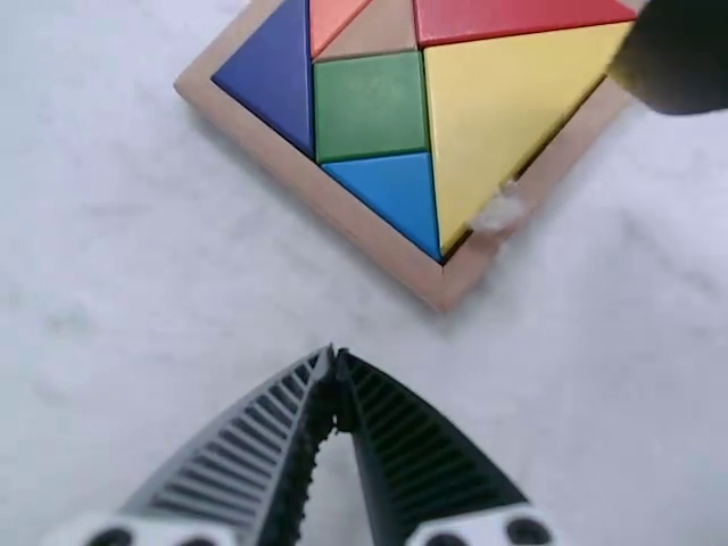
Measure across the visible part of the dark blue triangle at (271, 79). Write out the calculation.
Real size ≈ 3.4 cm
Opposite edges: (213, 81), (311, 78)
Size in the image = √((311 − 213)² + (81 − 78)²) = 98 px
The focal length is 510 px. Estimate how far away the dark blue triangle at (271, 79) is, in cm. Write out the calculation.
Distance = focal length × real size / size in the image = 510 × 3.4 / 98 = 17.7 cm
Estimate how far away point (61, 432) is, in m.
0.171
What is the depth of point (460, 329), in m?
0.151
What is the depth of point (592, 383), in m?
0.141
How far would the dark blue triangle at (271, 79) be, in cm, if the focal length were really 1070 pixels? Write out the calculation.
Distance = focal length × real size / size in the image = 1070 × 3.4 / 98 = 37.1 cm
